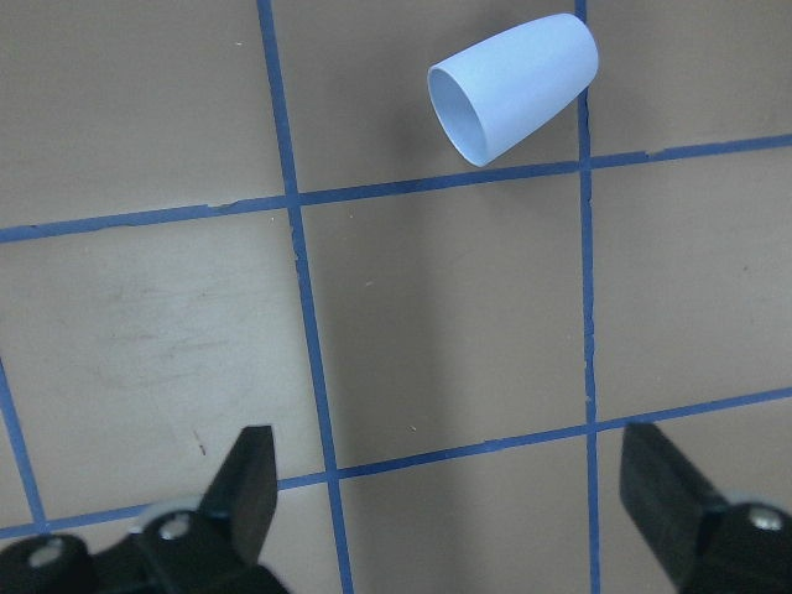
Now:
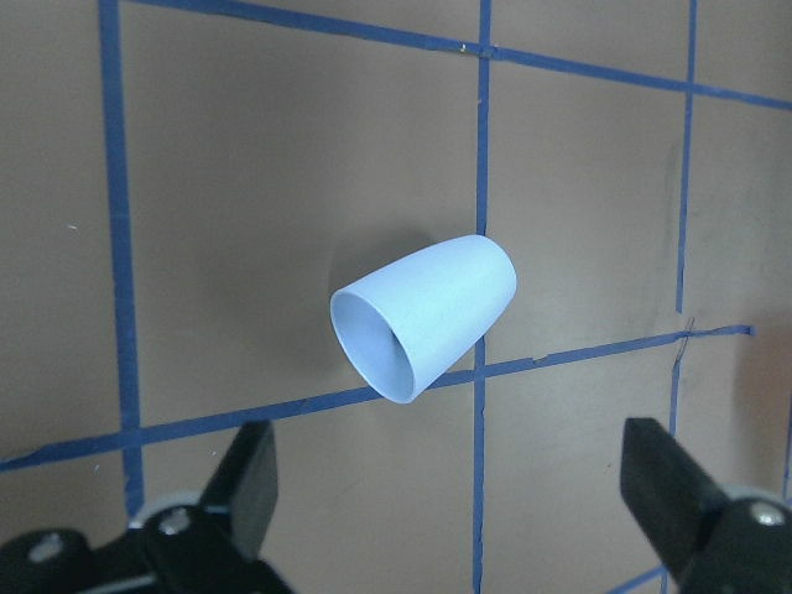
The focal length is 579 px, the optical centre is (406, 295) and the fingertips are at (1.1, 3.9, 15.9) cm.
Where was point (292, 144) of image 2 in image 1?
out of view
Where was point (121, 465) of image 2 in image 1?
[288, 219]
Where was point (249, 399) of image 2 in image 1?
[375, 176]
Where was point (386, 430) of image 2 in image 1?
[493, 211]
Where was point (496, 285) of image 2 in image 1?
[575, 60]
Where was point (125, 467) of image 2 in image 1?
[291, 220]
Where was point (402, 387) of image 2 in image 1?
[478, 149]
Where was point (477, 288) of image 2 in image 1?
[552, 61]
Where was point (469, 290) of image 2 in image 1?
[544, 62]
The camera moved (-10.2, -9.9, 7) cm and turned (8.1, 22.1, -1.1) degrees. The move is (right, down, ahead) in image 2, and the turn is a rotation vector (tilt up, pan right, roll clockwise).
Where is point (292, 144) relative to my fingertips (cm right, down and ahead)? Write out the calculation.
Match in image 1: out of view, so can't triangulate
Depth by eye: about 35.9 cm
Right of the camera = (x - centre x) * depth / focal length = (292 - 406) * 35.9 / 579 = -7.1 cm
Down from the camera = (y - centre y) * depth / focal length = (144 - 295) * 35.9 / 579 = -9.4 cm
From the fingertips = (right, down, depth) - fingertips = (-7.1, -9.4, 35.9) - (1.1, 3.9, 15.9) = (-8.2, -13.3, 20.0) cm
If I closed now, would that point be between the fingertips? no
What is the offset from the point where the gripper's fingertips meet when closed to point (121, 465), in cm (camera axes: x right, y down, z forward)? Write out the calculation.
Match in image 1: (288, 219)
Lens distortion: small
Without the rotation = (288, 219) rotated by (-8.1, -22.1, 1.1) degrees = (24, 291)
Disparity in y = 291 - 465 = -174 px
Pixels from centre = 291 - 295 = -4 px
Depth = (focal length * move down - pixels from centre * move ahead) / disparity = (579 * (-9.9) - (-4) * 7) / (-174) = (-5732.1 - (-28)) / (-174) = -5704.1 / (-174) = 32.8 cm
Right of the camera = (x - centre x) * depth / focal length = (121 - 406) * 32.8 / 579 = -16.1 cm
Down from the camera = (y - centre y) * depth / focal length = (465 - 295) * 32.8 / 579 = 9.6 cm
From the fingertips = (right, down, depth) - fingertips = (-16.1, 9.6, 32.8) - (1.1, 3.9, 15.9) = (-17.2, 5.7, 16.9) cm
If I closed now, would that point be between the fingertips? no
